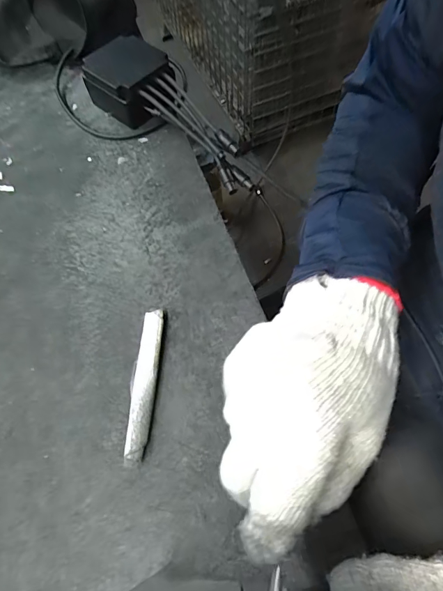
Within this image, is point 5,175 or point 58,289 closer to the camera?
point 58,289

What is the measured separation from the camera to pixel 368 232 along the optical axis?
0.846 ft

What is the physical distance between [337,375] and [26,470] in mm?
235

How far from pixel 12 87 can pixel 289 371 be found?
1.691 ft

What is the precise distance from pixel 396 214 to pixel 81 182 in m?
0.31

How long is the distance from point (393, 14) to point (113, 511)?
38.9cm

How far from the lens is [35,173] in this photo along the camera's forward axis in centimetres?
42.3

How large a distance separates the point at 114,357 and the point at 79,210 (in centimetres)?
16.4

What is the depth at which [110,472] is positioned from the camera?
277mm

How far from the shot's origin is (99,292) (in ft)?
1.14

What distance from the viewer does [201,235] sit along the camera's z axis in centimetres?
36.9

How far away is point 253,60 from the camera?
123.9 centimetres

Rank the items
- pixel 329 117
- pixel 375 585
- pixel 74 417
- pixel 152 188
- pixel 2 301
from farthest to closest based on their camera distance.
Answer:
pixel 329 117
pixel 152 188
pixel 2 301
pixel 74 417
pixel 375 585

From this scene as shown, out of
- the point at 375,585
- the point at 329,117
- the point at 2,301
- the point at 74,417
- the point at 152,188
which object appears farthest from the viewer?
the point at 329,117

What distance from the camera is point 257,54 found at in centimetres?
121.0

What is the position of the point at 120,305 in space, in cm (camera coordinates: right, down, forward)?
(-8.8, 0.9, 33.8)

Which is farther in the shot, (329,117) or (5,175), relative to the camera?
(329,117)

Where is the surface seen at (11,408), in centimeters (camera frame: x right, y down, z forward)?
(-16.3, 8.8, 30.2)

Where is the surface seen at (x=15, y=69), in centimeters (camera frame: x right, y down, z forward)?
(-25.8, -28.4, 48.7)

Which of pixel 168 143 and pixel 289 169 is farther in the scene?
pixel 289 169

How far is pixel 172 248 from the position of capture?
0.36 m

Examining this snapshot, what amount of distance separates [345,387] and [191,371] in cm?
14.8

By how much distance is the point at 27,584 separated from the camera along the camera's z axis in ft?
0.82
